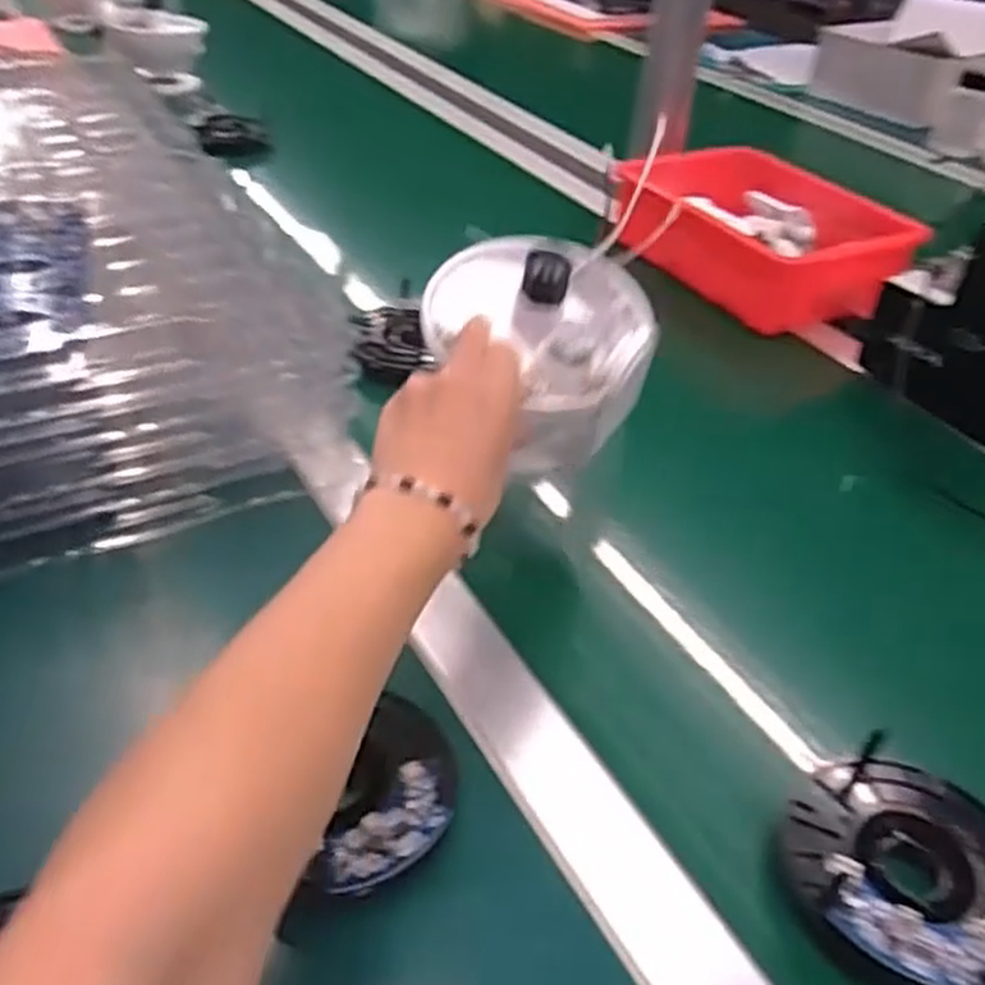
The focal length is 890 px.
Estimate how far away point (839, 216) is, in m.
0.802
